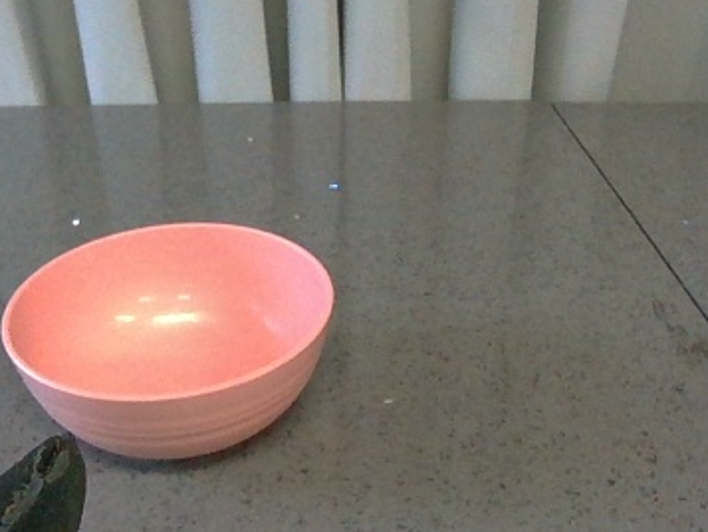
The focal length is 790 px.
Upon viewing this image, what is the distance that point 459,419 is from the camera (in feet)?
1.153

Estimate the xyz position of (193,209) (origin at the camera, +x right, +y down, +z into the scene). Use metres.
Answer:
(-0.110, -0.039, 0.535)

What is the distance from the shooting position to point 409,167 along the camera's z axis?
0.600 metres

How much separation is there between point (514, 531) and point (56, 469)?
9.41 inches

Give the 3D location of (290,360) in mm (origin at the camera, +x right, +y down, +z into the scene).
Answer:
(-24, 36, 298)

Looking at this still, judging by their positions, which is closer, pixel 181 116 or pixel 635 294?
pixel 635 294

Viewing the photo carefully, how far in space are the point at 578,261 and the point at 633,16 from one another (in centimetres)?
34.7

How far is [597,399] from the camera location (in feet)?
1.193

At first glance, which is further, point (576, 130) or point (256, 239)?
point (576, 130)

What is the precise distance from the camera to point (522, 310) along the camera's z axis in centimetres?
42.8

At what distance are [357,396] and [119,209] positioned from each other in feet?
0.834

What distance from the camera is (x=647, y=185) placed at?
0.572 m

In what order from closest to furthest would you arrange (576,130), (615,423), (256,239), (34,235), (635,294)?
1. (615,423)
2. (256,239)
3. (635,294)
4. (34,235)
5. (576,130)

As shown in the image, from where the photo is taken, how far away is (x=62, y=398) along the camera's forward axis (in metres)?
0.285

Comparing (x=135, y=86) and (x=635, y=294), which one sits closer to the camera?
(x=635, y=294)

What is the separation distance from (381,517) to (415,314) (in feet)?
0.473

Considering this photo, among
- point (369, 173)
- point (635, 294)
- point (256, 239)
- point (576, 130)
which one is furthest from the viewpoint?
point (576, 130)

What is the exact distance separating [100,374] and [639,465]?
0.243 m

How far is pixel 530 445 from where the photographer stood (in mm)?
337

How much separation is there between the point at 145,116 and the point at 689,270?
0.462 metres

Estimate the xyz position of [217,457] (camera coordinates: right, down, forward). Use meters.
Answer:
(-0.058, 0.081, 0.329)

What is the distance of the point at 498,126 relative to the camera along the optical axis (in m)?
0.676

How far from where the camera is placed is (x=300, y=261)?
1.178 feet
